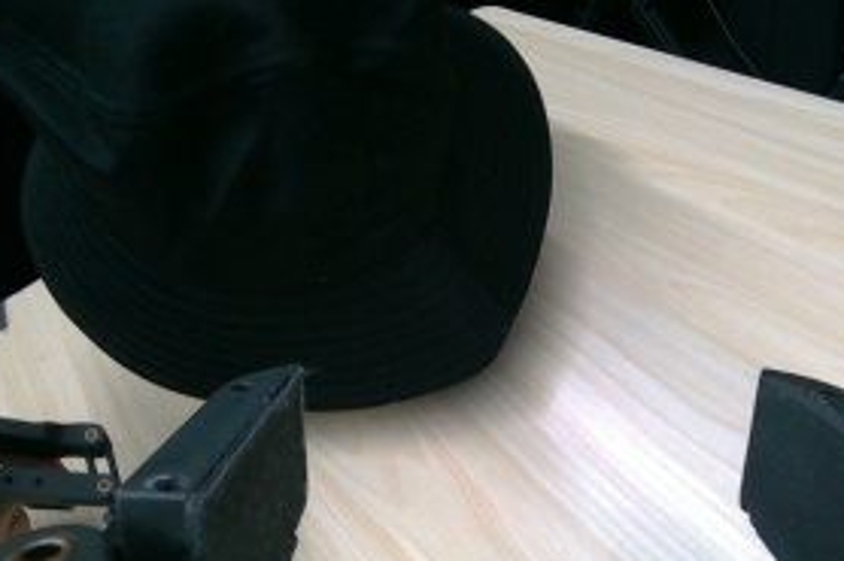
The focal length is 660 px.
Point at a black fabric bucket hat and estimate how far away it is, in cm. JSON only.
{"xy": [274, 189], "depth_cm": 22.9}
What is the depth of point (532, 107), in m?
0.33
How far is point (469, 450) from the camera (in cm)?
31.6
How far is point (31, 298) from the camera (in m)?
0.51
